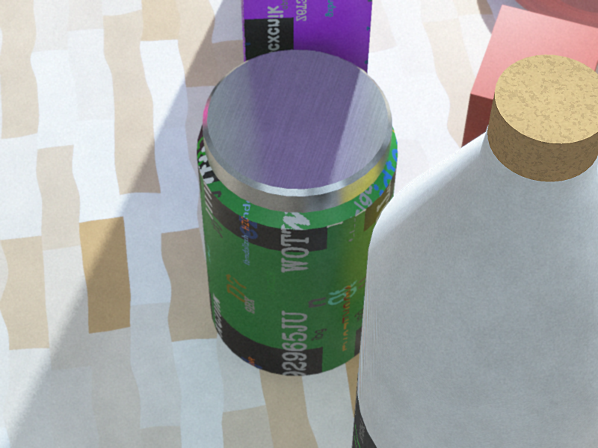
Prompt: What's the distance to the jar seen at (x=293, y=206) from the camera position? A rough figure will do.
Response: 0.54 m

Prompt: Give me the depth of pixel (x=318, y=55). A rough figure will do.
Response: 0.58 m

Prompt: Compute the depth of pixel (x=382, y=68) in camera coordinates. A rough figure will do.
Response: 0.77 m

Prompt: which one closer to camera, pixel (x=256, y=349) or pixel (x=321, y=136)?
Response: pixel (x=321, y=136)

